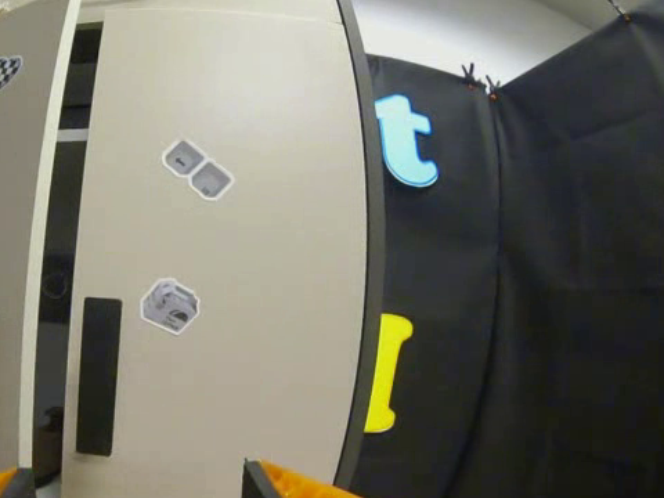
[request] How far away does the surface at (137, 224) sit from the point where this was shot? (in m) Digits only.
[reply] 0.327
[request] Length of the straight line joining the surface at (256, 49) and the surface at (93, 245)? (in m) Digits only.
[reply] 0.267
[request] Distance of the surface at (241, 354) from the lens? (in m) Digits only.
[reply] 0.344
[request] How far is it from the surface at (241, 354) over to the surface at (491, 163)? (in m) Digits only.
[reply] 1.079
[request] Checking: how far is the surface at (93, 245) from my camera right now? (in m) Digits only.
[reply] 0.311
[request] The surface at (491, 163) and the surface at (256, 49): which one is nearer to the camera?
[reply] surface at (256, 49)
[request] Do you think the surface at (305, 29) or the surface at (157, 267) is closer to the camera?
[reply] surface at (157, 267)
